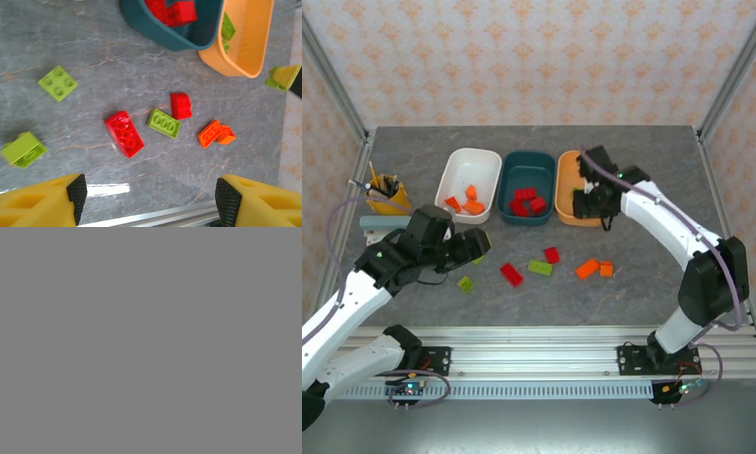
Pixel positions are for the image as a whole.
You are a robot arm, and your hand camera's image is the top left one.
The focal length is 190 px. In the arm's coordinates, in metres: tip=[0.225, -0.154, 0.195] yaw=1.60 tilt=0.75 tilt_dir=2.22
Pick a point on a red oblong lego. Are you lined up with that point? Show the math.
Red oblong lego: pixel (125, 134)
Going straight down, the gripper lands at: (67, 136)
Offset right in the image ≈ 0.076 m
Offset up in the image ≈ -0.002 m
Image right, in the arm's axes = (cos(yaw), sin(yaw)) = (cos(1.60), sin(1.60)) = (-0.029, 1.000)
Image up, in the arm's axes = (-sin(yaw), cos(yaw)) = (-1.000, -0.029)
Move = offset right × image right + offset up × image up = 0.076 × (-0.029, 1.000) + (-0.002) × (-1.000, -0.029) = (0.000, 0.076) m
Goal = tip + move = (0.225, -0.154) + (0.000, 0.076) = (0.225, -0.078) m
Length of the move = √(0.000² + 0.076²) = 0.076 m
Lined up (within 0.02 m)? 0.076 ≥ 0.02, so no
